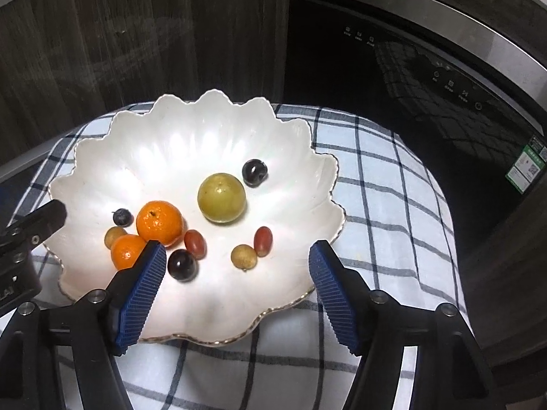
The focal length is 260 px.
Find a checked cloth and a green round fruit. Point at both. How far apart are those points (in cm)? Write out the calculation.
Checked cloth: pixel (287, 378), depth ≈ 16.3 cm
Green round fruit: pixel (220, 193), depth ≈ 24.2 cm
Offset in the image plane ≈ 15.9 cm
Depth offset = 24.2 - 16.3 = 7.9 cm
Distance = sqrt(offset in the image plane^2 + depth offset^2) = sqrt(15.9^2 + 7.9^2) = 17.8 cm
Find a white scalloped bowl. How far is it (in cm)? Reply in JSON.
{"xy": [159, 154], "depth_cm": 32.1}
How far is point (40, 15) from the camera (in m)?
0.296
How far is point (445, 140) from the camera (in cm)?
33.1
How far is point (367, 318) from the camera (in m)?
0.062
